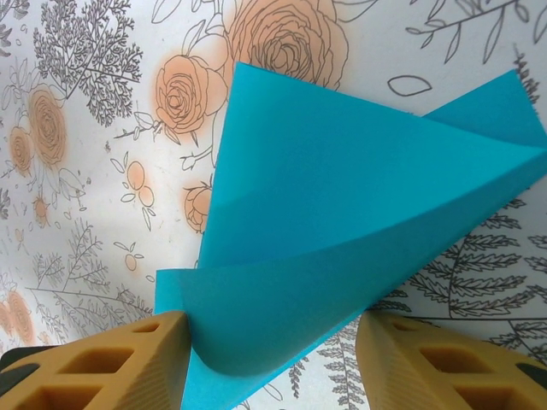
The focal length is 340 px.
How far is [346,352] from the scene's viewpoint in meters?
0.10

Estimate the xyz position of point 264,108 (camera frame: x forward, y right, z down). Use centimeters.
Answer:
(9.5, -0.3, -2.7)

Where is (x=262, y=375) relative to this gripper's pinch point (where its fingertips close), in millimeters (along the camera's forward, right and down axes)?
(12, -4, 20)

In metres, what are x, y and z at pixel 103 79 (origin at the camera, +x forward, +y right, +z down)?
(0.139, -0.071, -0.052)

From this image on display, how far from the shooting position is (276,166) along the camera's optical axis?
9.5 centimetres

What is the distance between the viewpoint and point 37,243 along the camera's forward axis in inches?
8.42

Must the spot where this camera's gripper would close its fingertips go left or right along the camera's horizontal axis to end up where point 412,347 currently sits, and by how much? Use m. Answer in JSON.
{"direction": "right", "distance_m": 0.028}

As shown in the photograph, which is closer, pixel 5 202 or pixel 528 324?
pixel 528 324

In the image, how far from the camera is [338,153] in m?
0.09

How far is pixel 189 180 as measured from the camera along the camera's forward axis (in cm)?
12.2

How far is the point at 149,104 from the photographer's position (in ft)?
0.41

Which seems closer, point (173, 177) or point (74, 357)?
point (74, 357)

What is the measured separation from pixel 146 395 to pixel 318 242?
0.172 ft

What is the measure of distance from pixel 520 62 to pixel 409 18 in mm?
24

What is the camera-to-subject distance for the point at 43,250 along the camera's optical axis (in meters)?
0.21

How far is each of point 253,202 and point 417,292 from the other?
0.168 feet

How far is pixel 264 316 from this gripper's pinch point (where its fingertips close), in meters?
0.006

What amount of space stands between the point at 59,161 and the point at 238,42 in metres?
0.13

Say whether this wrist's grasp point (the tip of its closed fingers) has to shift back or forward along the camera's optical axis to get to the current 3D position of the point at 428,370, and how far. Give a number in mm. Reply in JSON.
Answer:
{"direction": "back", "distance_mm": 31}

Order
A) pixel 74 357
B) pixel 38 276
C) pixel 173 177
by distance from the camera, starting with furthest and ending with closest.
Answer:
1. pixel 38 276
2. pixel 173 177
3. pixel 74 357

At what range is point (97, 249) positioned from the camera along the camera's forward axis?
0.17m

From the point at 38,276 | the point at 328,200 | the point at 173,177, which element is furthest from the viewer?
the point at 38,276

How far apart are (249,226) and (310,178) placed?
2.7 cm

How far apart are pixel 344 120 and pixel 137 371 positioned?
0.07 m

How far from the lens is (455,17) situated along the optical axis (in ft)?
0.22

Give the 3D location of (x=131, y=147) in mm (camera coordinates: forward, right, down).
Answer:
(137, -59, -23)

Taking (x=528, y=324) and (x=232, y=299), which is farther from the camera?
(x=232, y=299)
